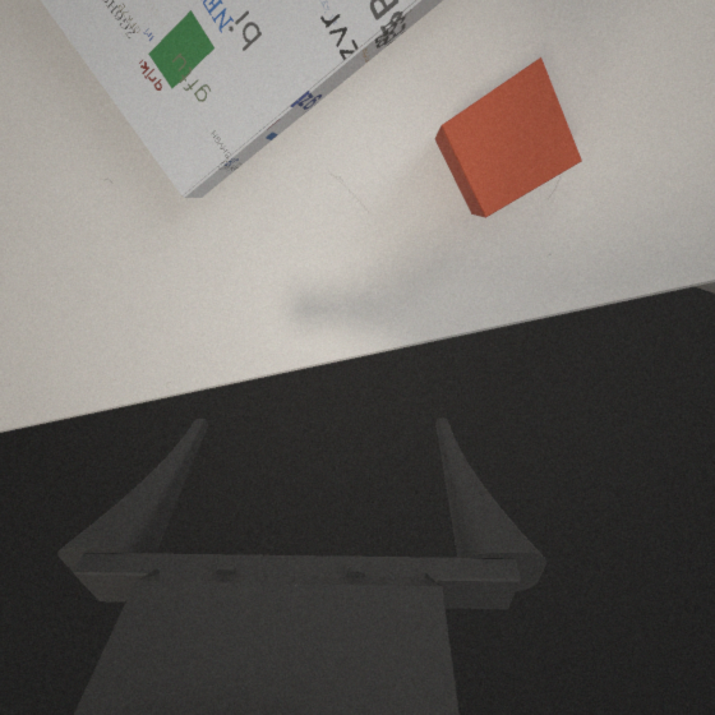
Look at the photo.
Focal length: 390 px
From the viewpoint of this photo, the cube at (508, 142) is 15cm away.
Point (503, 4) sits 16cm from the camera.
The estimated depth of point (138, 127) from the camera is 18cm.
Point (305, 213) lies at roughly 20cm from the camera.
